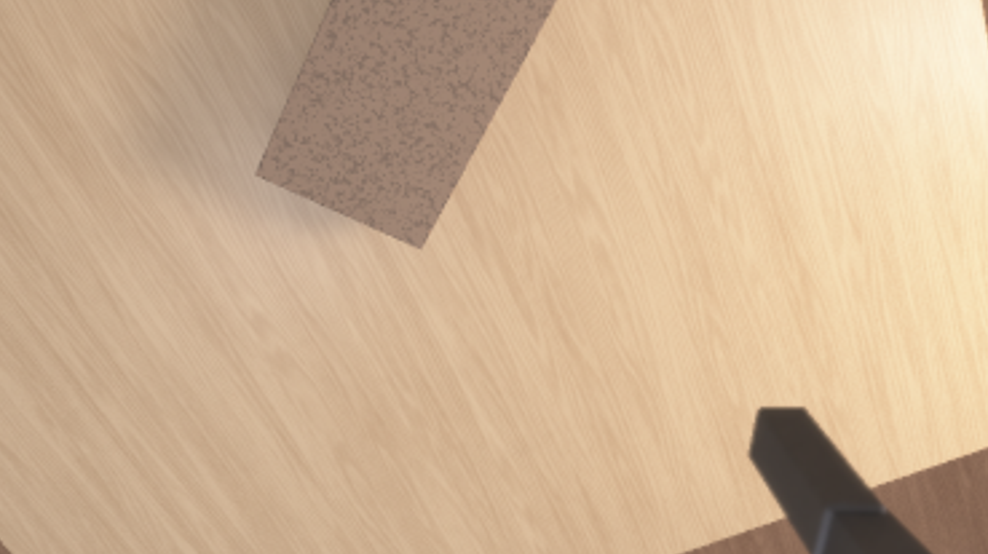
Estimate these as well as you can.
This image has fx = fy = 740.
What's the left-right separation from the fingertips to the box at pixel (408, 68) (cm)?
Around 0.3 cm right.
So is the spot at (14, 228) left of the fingers, or right of them?
Pretty sure it's left.
How much reach is still needed along the approach axis to get level with the box at pixel (408, 68) (cm)?
28.8 cm.
How far is the spot at (360, 325) from where the fingertips are (cm)?
roughly 37.4 cm
How far forward is the spot at (14, 228), measured from the fingertips along where the gripper points (cm)?
The spot at (14, 228) is 32.7 cm ahead.
